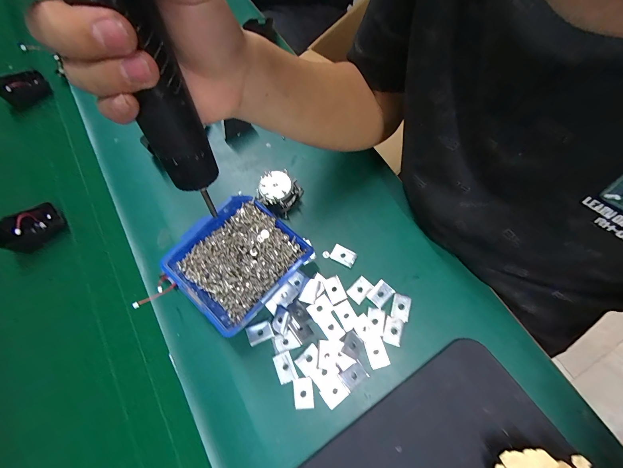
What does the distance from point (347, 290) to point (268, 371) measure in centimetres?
12.2

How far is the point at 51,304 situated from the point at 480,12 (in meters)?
1.095

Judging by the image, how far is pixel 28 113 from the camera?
49.0cm

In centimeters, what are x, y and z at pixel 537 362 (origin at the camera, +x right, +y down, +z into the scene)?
(23.5, 13.4, 30.4)

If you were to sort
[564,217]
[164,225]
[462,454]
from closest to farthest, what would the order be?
[564,217]
[462,454]
[164,225]

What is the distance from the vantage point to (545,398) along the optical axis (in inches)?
11.28

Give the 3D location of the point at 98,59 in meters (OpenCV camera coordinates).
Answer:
(-0.096, -0.078, 0.131)

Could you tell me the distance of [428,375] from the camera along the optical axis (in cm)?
30.3

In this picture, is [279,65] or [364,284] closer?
[279,65]

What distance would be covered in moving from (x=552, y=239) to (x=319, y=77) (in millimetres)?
231

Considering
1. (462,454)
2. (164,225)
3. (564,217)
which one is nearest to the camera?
(564,217)

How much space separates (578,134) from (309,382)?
0.298 meters

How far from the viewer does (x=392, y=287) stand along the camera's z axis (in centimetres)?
33.6

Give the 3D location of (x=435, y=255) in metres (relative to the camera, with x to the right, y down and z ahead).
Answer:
(0.149, 0.026, 0.350)

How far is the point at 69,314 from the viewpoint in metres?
0.843

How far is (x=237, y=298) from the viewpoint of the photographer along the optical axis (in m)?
0.311

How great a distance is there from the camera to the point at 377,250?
1.155 feet

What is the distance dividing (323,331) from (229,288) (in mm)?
112

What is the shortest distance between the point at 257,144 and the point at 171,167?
0.823 ft

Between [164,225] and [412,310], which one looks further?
[164,225]

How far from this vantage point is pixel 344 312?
0.327 meters

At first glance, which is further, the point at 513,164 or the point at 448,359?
the point at 448,359

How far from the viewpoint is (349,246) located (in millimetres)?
355
